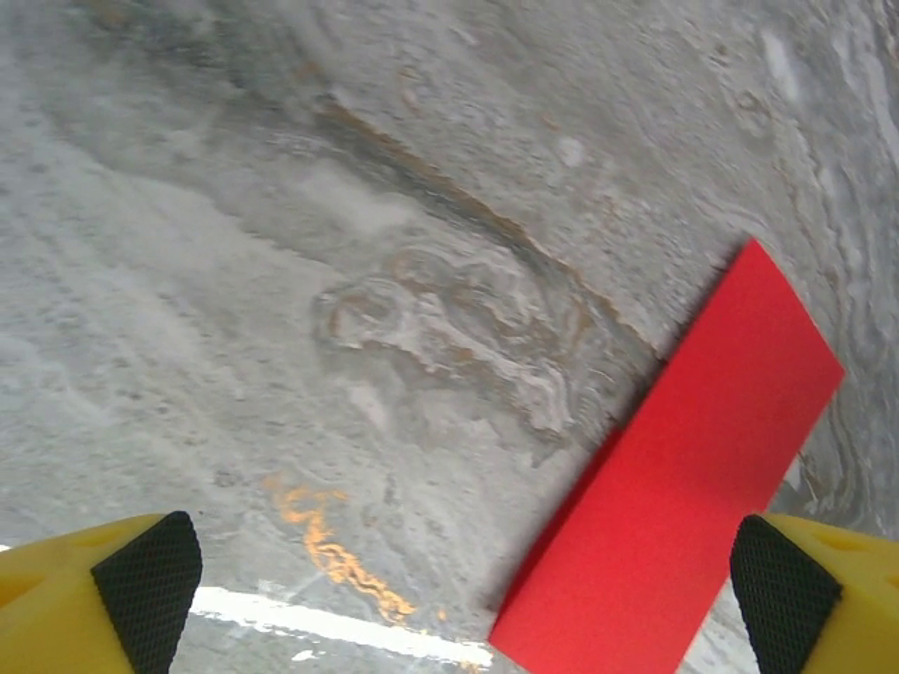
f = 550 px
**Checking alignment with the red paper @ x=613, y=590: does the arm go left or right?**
It's right for the red paper @ x=613, y=590.

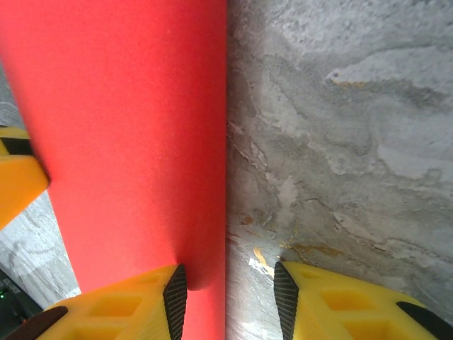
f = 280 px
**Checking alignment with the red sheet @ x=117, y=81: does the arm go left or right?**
It's left for the red sheet @ x=117, y=81.

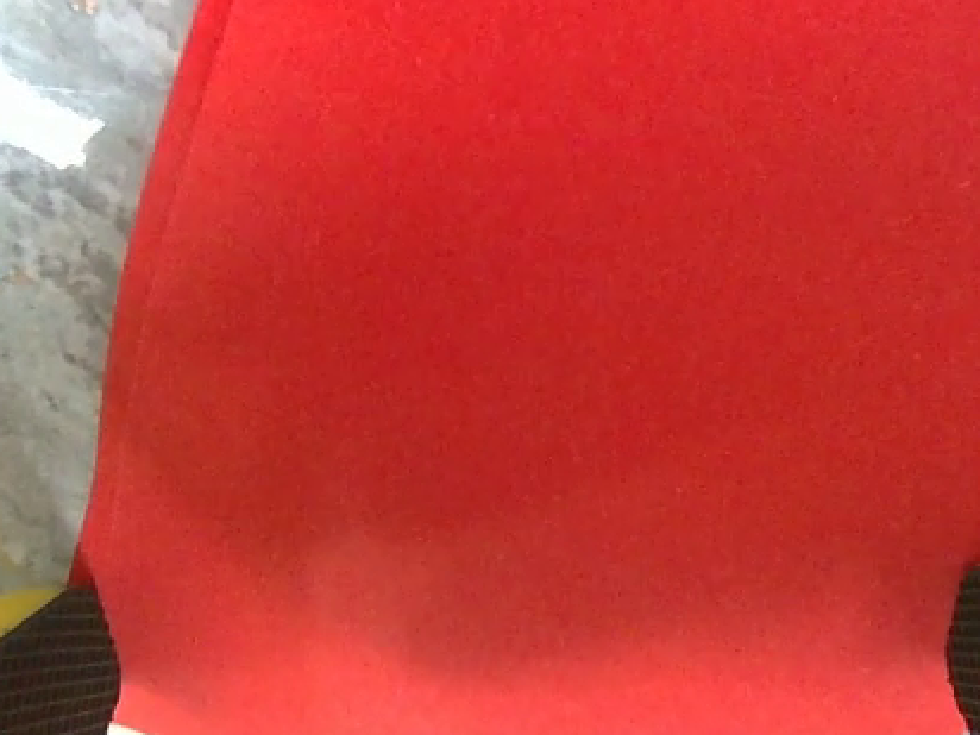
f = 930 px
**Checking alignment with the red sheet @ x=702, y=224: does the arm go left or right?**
It's right for the red sheet @ x=702, y=224.

